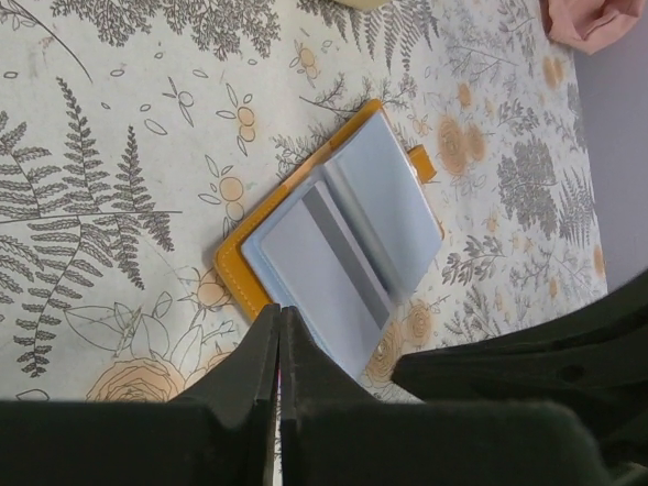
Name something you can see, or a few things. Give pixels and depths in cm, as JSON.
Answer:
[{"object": "holder", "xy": [392, 196], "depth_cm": 27.6}]

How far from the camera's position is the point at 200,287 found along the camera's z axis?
188 mm

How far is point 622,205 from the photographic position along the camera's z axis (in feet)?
2.152

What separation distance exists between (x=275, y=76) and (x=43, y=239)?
137mm

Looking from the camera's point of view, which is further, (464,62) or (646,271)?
(464,62)

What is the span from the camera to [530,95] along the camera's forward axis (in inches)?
19.84

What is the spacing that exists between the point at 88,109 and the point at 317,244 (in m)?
0.115

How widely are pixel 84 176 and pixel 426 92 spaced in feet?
0.837

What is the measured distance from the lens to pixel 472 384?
21.3 centimetres

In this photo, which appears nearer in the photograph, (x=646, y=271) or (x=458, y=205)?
(x=646, y=271)

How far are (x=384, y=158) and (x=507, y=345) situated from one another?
0.120 m

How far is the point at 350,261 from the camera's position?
0.807ft

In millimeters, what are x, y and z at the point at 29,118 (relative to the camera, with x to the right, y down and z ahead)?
(-97, -41, 148)

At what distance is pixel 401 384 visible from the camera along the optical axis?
0.230m

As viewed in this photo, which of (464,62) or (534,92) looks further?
(534,92)

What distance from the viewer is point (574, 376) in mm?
187

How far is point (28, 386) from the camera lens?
0.451ft

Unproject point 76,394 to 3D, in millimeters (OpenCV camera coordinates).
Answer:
(-81, 50, 148)
